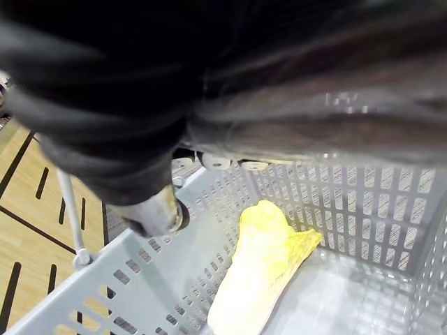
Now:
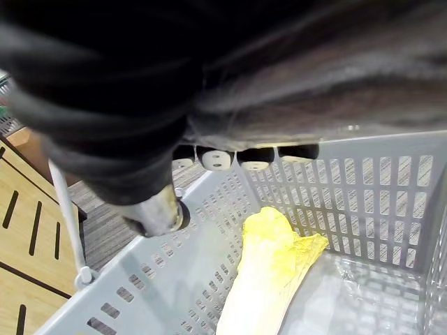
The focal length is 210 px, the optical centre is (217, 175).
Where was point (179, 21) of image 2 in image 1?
on the gripper
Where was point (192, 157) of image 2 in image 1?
on the gripper
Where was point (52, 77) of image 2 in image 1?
on the gripper
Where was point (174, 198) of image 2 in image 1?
on the gripper
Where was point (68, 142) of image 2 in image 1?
on the gripper
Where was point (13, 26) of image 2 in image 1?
on the gripper
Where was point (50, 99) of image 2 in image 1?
on the gripper
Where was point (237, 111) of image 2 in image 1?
on the gripper
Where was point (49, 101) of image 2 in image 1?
on the gripper
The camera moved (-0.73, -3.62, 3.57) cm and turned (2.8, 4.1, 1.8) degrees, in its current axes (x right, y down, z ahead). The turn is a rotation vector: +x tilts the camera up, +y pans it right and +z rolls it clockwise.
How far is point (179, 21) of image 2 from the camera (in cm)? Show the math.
In image 1: it moves with the camera, so can't triangulate
Estimated depth ≈ 4.6 cm
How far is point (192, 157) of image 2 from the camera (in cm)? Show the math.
In image 1: it moves with the camera, so can't triangulate
Estimated depth ≈ 11.5 cm
